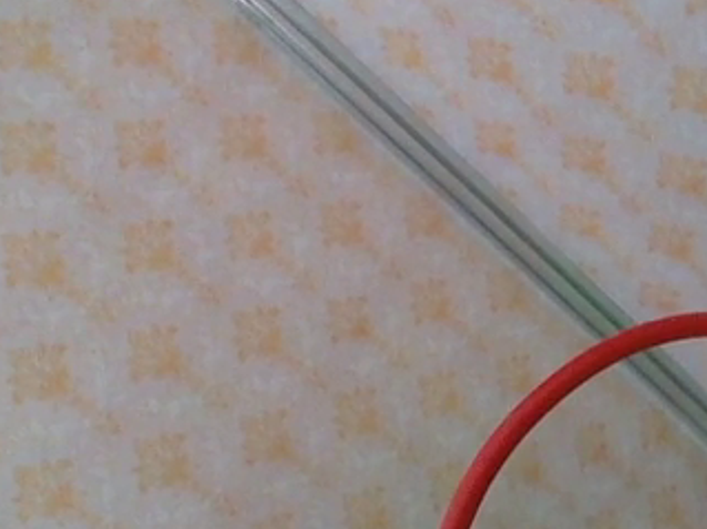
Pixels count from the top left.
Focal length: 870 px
the surface at 16,257 z-depth ... 0.74 m
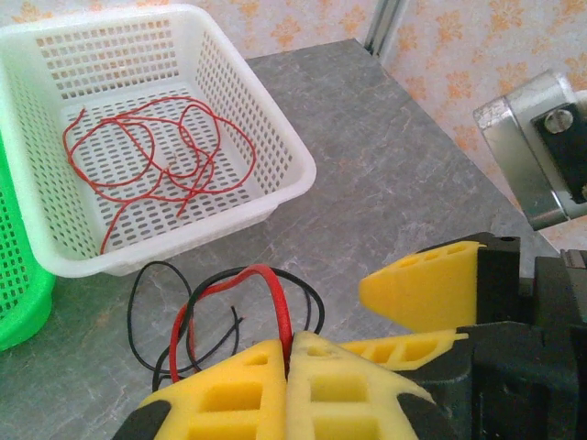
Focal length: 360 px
the surface at 229,266 z-depth ... 0.42 m
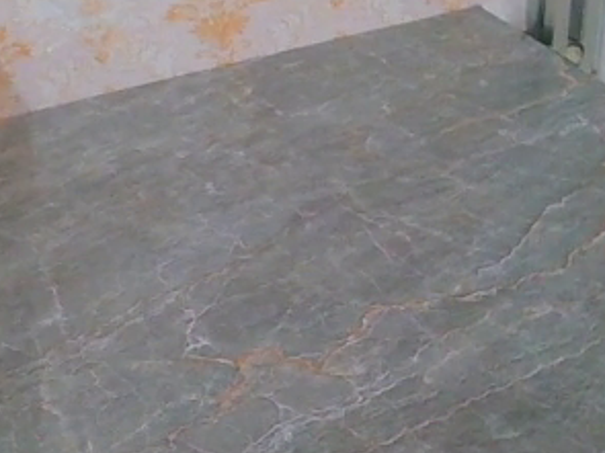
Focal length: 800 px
the surface at 48,427 z-depth ... 0.25 m
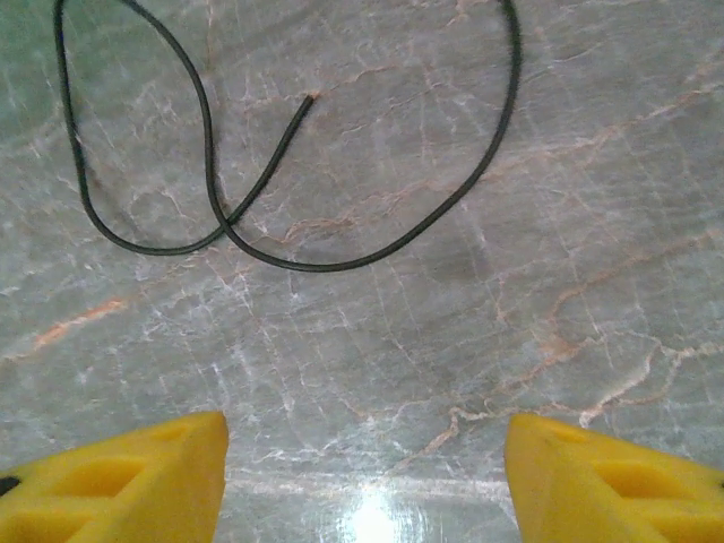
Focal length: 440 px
the surface at 79,267 z-depth ... 0.20 m
